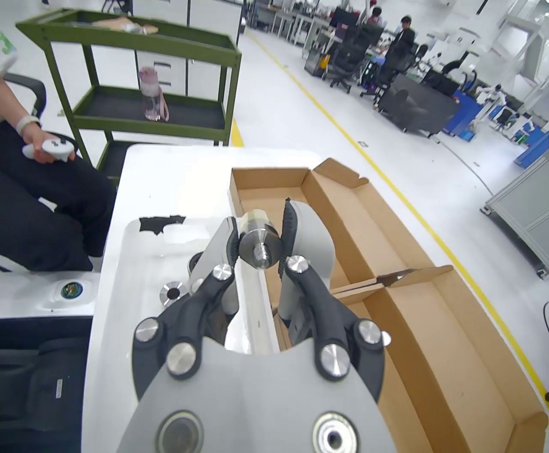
By my estimate, the short metal cylinder seen at (257, 248) is 10.9 centimetres from the camera.
Given the small metal disc seen at (172, 293) and the spot at (416, 208), the farther one from the lens is the spot at (416, 208).
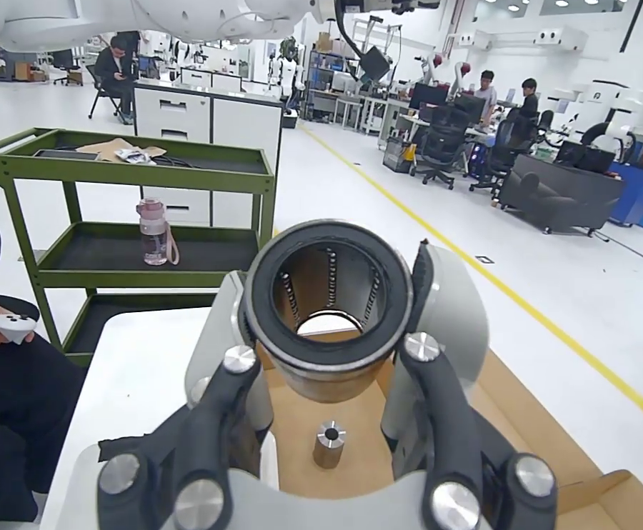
By my estimate, the spot at (339, 412) is 51.5 centimetres from the camera.
Given the spot at (349, 418) and the spot at (304, 192), the farther one from the lens is the spot at (304, 192).
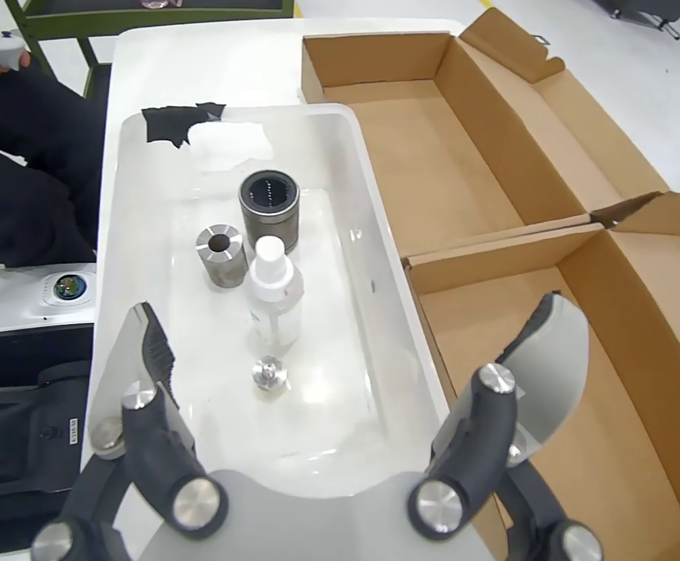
By my estimate, the small white spray bottle seen at (273, 297) is 20.6 centimetres from the camera.
Given the little silver metal fitting seen at (270, 372) and the dark cylindrical bearing sleeve seen at (270, 208), the farther one from the lens is the dark cylindrical bearing sleeve.
